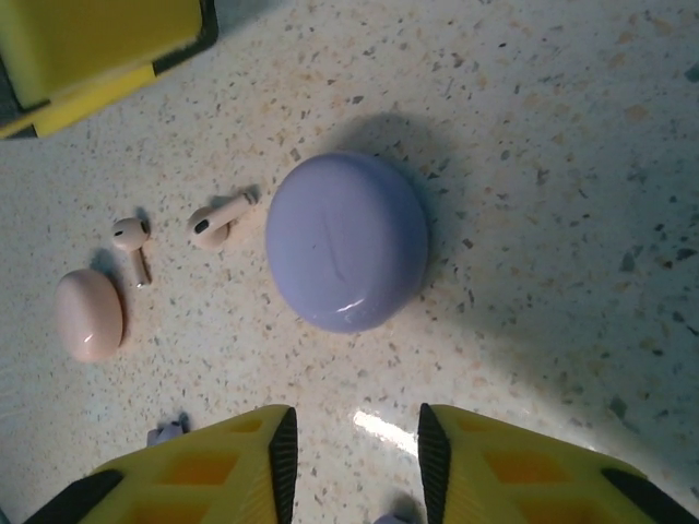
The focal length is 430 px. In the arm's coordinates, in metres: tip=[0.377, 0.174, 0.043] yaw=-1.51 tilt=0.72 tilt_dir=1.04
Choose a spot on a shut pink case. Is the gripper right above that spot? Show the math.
Shut pink case: pixel (90, 314)
Going straight down, the gripper lands at: (425, 382)
Error right in the image ≈ -0.172 m
Error up in the image ≈ 0.002 m
Image right, in the arm's axes = (cos(yaw), sin(yaw)) = (cos(-1.51), sin(-1.51)) = (0.061, -0.998)
Image up, in the arm's axes = (-sin(yaw), cos(yaw)) = (0.998, 0.061)
Move = error right * image right + error up * image up = -0.172 * (0.061, -0.998) + 0.002 * (0.998, 0.061) = (-0.008, 0.172) m
Goal = tip + move = (0.377, 0.174) + (-0.008, 0.172) = (0.369, 0.346) m
Distance to move = sqrt((-0.008)^2 + 0.172^2) = 0.172 m
Lined up (within 0.02 m)? 0.172 >= 0.02, so no
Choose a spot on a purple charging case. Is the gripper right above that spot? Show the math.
Purple charging case: pixel (347, 240)
Going straight down, the gripper lands at: (425, 382)
Error right in the image ≈ -0.011 m
Error up in the image ≈ 0.040 m
Image right, in the arm's axes = (cos(yaw), sin(yaw)) = (cos(-1.51), sin(-1.51)) = (0.061, -0.998)
Image up, in the arm's axes = (-sin(yaw), cos(yaw)) = (0.998, 0.061)
Move = error right * image right + error up * image up = -0.011 * (0.061, -0.998) + 0.040 * (0.998, 0.061) = (0.039, 0.013) m
Goal = tip + move = (0.377, 0.174) + (0.039, 0.013) = (0.416, 0.187) m
Distance to move = sqrt(0.039^2 + 0.013^2) = 0.041 m
Lined up (within 0.02 m)? 0.041 >= 0.02, so no
